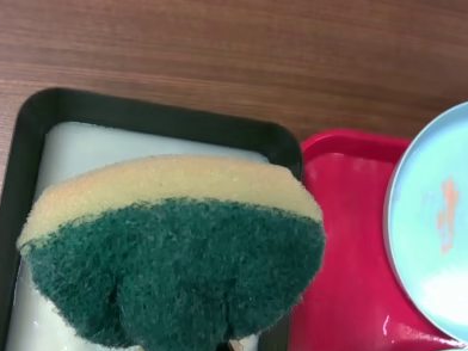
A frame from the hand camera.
The sponge lies, in relation to the red tray at pixel (362, 333), on the left side of it in the image.
Along the image's vertical axis, the sponge is displaced from the red tray at pixel (362, 333) in this direction: up.
With the red tray at pixel (362, 333) as reference, camera depth of the sponge: closer.
